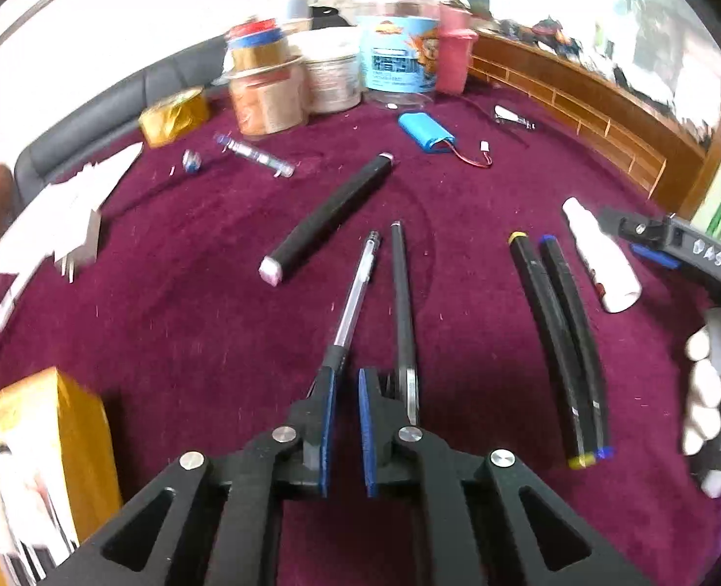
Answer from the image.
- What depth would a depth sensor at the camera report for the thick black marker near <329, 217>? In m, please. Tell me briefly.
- The thick black marker near <329, 217> sits about 0.193 m away.
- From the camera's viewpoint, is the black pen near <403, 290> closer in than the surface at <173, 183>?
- yes
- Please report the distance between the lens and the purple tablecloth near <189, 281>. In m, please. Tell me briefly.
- It's roughly 0.176 m from the lens.
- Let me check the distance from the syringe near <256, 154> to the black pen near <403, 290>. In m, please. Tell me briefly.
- Around 0.201 m.
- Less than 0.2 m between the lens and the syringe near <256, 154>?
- no
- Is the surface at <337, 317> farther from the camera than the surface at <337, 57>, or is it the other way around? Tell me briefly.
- The surface at <337, 57>, I'd say.
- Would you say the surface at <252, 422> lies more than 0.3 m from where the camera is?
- no
